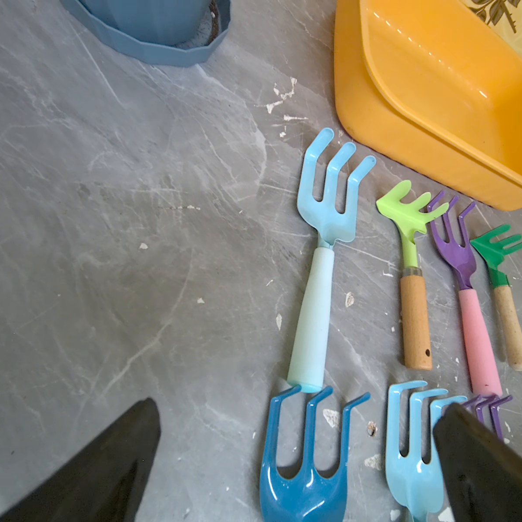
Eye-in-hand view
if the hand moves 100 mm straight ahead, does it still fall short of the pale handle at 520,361 yep
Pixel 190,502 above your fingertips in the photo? Nope.
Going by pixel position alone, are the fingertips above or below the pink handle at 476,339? In the picture, the fingertips are below the pink handle at 476,339.
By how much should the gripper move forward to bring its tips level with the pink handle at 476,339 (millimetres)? Roughly 168 mm ahead of the tips.
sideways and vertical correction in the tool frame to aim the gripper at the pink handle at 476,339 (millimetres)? It's 191 mm right and 123 mm down.
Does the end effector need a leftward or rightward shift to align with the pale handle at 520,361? That's right.
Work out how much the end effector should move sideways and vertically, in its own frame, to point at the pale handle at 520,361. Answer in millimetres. Move 249 mm right and 154 mm down.
